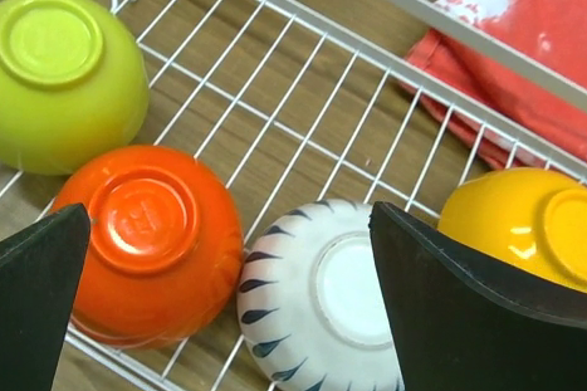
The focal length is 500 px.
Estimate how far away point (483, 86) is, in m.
0.38
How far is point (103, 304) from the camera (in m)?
0.23
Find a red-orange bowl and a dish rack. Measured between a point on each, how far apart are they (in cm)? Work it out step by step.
Red-orange bowl: pixel (164, 258), depth: about 22.3 cm
Dish rack: pixel (360, 141), depth: about 38.4 cm
Gap in the image plane: about 13.7 cm
Depth gap = 38.4 - 22.3 = 16.1 cm
Distance = sqrt(gap in the image plane^2 + depth gap^2) = sqrt(13.7^2 + 16.1^2) = 21.1 cm
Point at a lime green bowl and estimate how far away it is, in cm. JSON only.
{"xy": [52, 84], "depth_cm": 24.4}
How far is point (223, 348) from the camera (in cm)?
30.8
